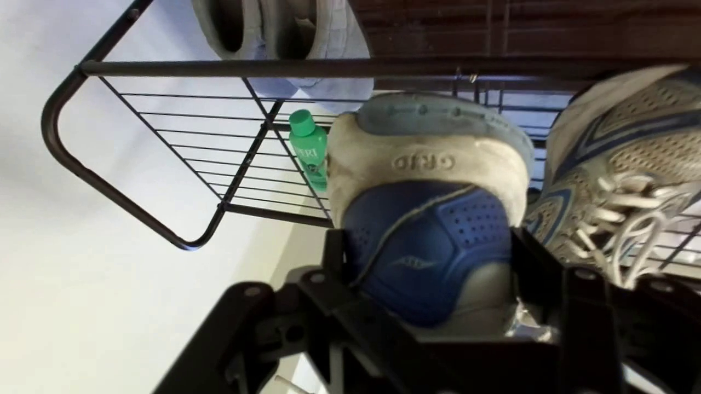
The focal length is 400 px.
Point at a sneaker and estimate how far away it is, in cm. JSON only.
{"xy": [429, 157], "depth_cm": 14.2}
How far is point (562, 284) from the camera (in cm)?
11.8
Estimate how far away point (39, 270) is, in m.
0.770
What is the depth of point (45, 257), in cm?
77.4
